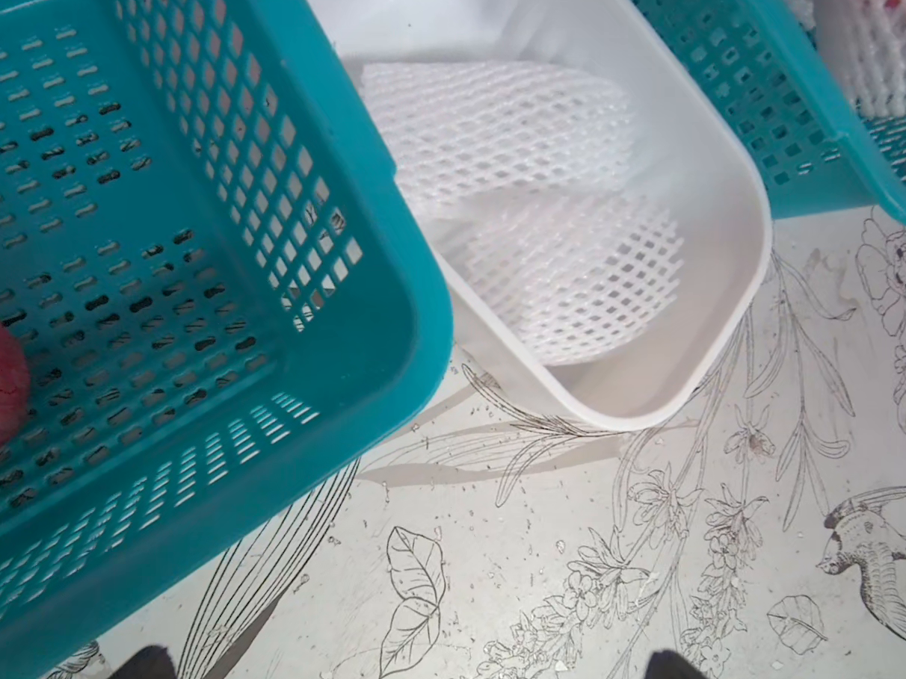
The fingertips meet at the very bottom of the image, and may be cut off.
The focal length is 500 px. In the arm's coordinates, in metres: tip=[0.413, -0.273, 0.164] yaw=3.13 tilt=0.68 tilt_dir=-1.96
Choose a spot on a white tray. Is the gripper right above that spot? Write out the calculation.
White tray: at (543, 8)
Where the gripper would land: (323, 559)
Offset right in the image ≈ 0.103 m
Offset up in the image ≈ 0.263 m
Image right, in the arm's axes = (cos(yaw), sin(yaw)) = (cos(3.13), sin(3.13)) = (-1.000, 0.012)
Image up, in the arm's axes = (-sin(yaw), cos(yaw)) = (-0.012, -1.000)
Move = offset right × image right + offset up × image up = 0.103 × (-1.000, 0.012) + 0.263 × (-0.012, -1.000) = (-0.106, -0.262) m
Target = tip + move = (0.413, -0.273) + (-0.106, -0.262) = (0.307, -0.535) m
Length of the move = √((-0.106)² + (-0.262)²) = 0.283 m
Lined up (within 0.02 m)? 0.283 ≥ 0.02, so no
